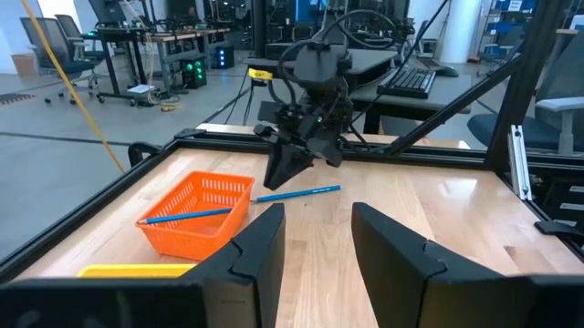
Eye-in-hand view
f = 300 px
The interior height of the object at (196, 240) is 5.5cm.
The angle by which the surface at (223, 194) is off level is 77°.
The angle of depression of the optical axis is 28°.
